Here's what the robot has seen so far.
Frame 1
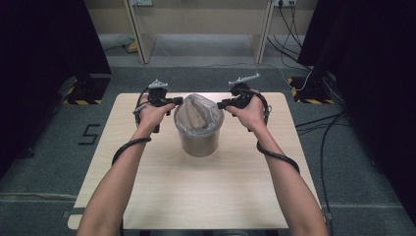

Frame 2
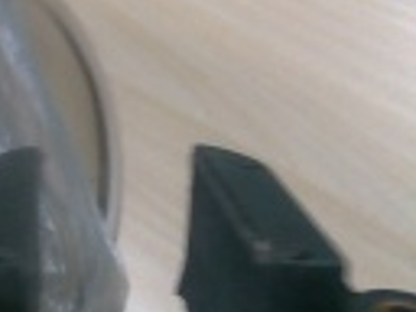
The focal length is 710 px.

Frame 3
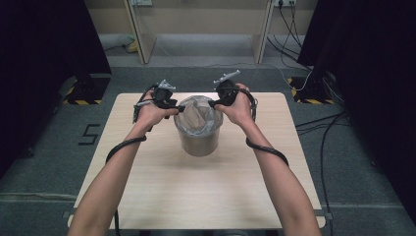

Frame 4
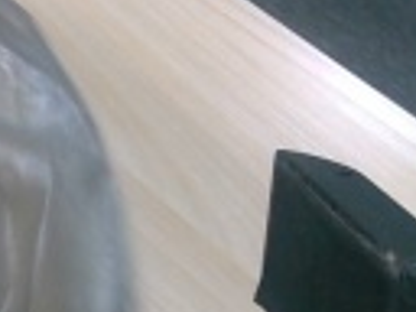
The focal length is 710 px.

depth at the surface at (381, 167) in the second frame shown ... 32 cm
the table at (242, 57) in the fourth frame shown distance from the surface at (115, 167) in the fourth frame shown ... 9 cm
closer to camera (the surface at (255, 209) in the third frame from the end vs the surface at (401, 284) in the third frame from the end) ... The surface at (255, 209) in the third frame from the end
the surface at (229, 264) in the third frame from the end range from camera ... 9 cm
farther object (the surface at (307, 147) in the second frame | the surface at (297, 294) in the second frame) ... The surface at (307, 147) in the second frame
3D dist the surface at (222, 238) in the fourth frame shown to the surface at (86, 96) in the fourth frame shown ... 9 cm
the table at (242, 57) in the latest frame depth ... 35 cm
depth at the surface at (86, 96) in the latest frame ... 32 cm
